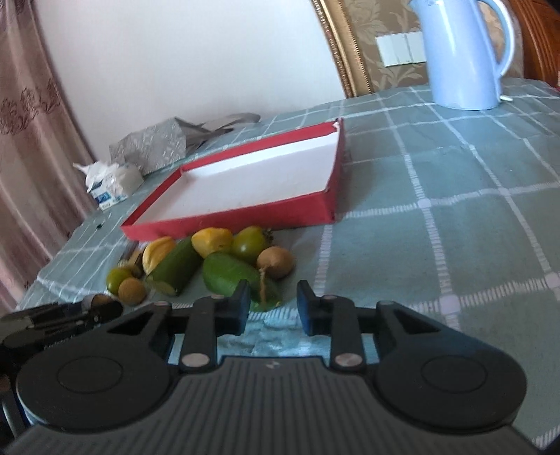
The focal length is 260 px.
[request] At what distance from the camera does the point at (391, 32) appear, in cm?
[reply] ~50.9cm
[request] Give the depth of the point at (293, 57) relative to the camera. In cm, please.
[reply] ~70.2cm
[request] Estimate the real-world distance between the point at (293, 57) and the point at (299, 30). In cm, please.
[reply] ~9.4cm
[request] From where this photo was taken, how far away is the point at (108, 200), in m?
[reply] ~0.619m
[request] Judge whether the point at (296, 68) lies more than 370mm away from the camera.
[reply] Yes
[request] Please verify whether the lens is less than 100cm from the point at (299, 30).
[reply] Yes
